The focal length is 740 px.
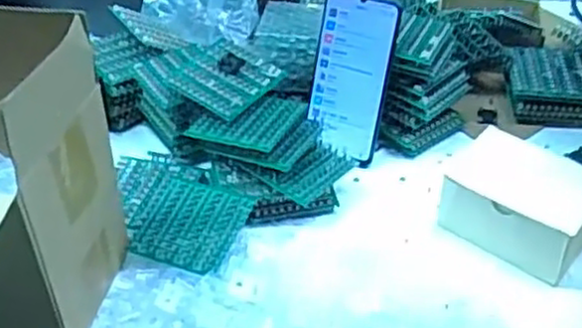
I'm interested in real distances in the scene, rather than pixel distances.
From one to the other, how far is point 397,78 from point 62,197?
0.351 metres

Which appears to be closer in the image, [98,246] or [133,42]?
[98,246]

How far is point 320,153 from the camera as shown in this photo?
0.685 metres

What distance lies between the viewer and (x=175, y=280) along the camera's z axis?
601mm

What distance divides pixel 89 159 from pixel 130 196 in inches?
4.75

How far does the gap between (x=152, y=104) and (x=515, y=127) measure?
15.15 inches

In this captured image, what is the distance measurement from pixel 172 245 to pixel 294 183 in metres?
0.120

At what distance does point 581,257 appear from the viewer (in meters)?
0.656

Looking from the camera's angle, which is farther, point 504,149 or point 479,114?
point 479,114

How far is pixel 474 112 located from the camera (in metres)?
0.811

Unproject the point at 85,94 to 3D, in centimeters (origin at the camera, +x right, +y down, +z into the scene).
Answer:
(-14.8, -5.0, 54.3)

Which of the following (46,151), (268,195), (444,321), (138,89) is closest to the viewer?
(46,151)

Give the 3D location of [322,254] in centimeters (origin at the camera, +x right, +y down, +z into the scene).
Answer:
(2.6, 7.6, 62.5)

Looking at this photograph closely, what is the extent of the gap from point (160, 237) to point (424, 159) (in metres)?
0.279

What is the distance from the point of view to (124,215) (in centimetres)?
66.2

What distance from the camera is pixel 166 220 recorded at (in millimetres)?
655

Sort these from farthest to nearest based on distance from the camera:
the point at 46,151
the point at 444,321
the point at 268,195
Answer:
1. the point at 268,195
2. the point at 444,321
3. the point at 46,151

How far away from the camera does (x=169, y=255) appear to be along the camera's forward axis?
631 millimetres

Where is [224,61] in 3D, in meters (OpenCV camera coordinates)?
(-0.064, -0.100, 0.722)

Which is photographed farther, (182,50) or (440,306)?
(182,50)

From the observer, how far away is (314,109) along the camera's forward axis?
2.428 feet

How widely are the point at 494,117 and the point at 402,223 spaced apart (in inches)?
7.58

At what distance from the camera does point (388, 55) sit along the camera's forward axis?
0.698 metres
